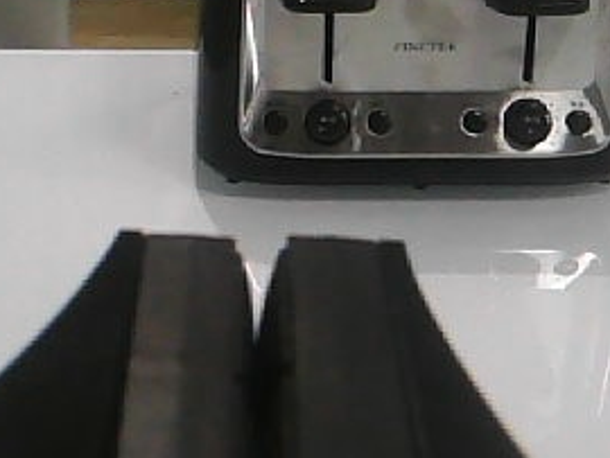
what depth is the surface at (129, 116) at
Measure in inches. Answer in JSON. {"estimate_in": 30.4}
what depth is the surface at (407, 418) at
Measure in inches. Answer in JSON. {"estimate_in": 3.5}
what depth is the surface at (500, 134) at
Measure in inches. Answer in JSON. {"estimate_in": 25.0}
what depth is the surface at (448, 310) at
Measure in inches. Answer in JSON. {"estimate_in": 21.4}
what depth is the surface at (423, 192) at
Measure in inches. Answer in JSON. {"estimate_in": 26.0}
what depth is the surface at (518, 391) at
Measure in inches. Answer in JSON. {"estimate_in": 18.9}
